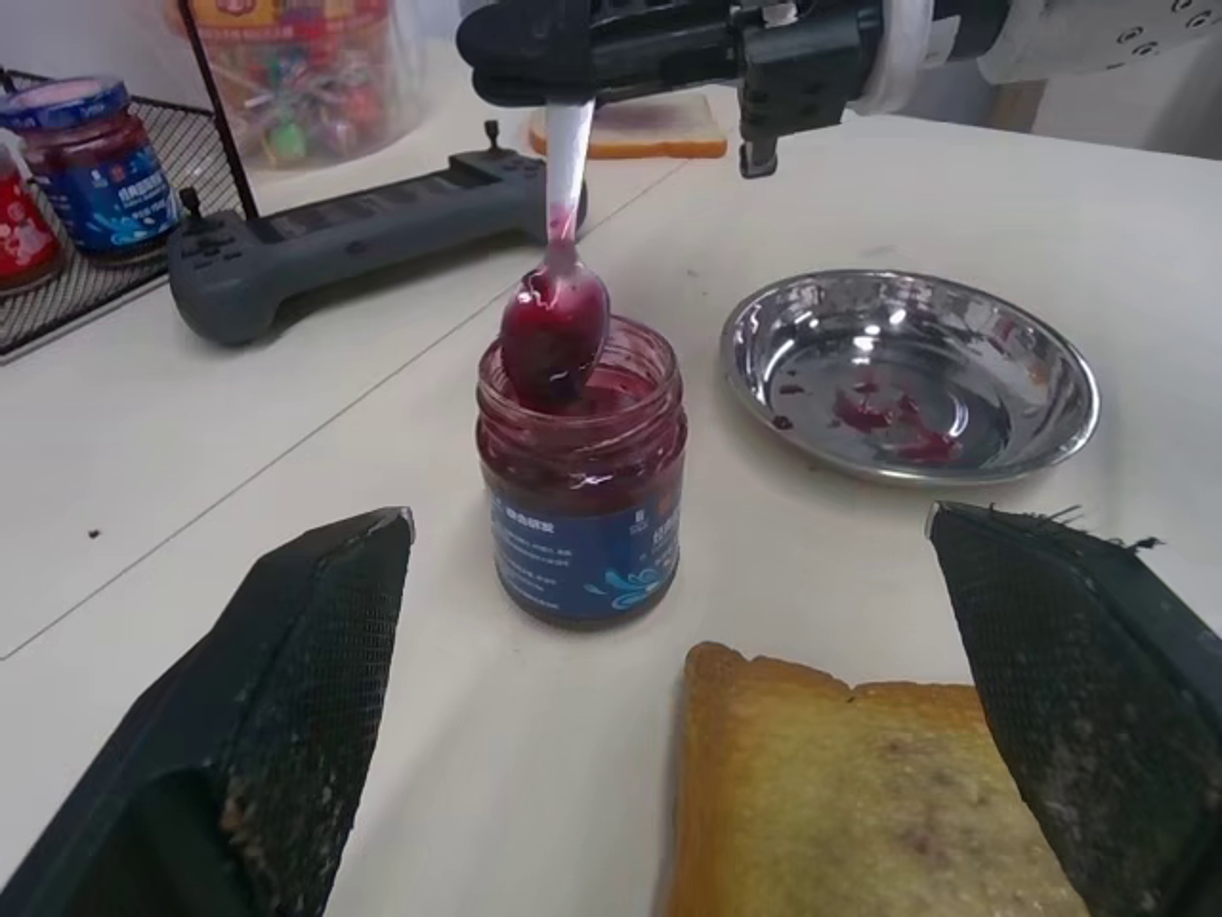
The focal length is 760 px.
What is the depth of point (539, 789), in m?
0.193
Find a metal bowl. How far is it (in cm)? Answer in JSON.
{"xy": [905, 377], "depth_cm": 31.9}
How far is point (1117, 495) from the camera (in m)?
0.272
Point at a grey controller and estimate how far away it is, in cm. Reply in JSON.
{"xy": [235, 268], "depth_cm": 34.0}
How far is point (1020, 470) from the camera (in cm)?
25.4
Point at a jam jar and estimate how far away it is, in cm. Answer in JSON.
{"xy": [583, 478], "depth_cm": 18.8}
